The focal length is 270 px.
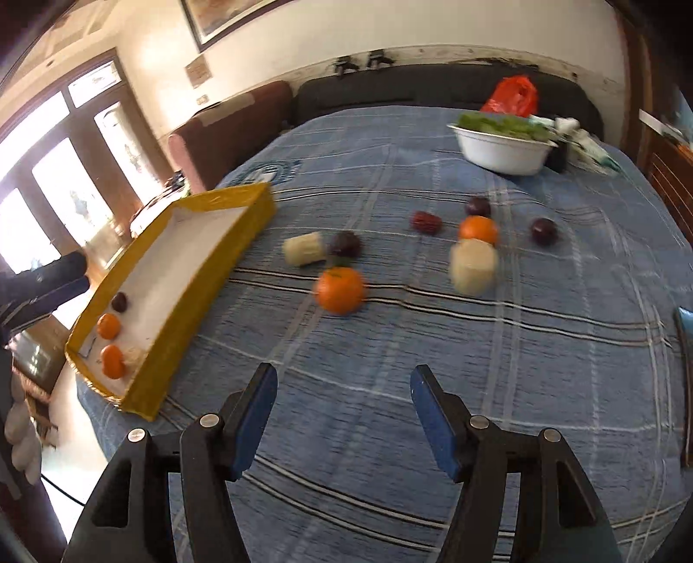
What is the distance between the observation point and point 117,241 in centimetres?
216.6

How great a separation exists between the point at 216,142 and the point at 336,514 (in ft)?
5.19

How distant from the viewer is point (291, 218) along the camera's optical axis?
0.31 metres

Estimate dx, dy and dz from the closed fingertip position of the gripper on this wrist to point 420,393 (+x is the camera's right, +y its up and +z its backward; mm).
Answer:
(30, -1, 31)

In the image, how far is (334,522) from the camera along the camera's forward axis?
0.363 feet

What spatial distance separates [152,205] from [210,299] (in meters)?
2.57

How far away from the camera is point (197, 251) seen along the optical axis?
0.32m

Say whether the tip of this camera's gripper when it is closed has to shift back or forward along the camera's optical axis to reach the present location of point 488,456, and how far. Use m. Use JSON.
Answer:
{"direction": "back", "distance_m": 0.074}

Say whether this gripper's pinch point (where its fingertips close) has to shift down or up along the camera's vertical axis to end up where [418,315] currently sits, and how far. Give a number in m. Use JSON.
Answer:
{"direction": "up", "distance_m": 0.025}

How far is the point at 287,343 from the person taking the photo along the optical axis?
20.0cm

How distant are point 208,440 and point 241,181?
50.1 cm

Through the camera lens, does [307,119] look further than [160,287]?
Yes

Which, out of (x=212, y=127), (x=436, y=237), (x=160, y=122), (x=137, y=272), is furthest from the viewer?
(x=160, y=122)

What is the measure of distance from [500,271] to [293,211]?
0.25m

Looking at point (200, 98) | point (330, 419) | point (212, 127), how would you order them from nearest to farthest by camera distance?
point (330, 419)
point (212, 127)
point (200, 98)

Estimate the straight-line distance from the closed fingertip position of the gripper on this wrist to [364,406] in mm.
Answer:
42

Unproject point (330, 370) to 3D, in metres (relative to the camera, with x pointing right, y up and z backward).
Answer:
(-0.008, -0.049, -0.177)

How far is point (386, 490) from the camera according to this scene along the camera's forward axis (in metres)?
0.12

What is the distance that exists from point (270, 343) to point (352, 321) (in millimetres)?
68

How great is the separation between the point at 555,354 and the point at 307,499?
0.19 m

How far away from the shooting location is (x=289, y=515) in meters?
0.12

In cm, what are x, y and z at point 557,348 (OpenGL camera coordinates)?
(15.1, -3.5, -14.0)

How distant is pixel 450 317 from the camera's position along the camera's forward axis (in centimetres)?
18.1

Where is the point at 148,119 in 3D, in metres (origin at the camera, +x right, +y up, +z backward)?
(-2.368, 2.193, -2.022)

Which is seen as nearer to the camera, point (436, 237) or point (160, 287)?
point (436, 237)

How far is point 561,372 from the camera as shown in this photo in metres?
0.13

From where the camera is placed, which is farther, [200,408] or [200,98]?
[200,98]
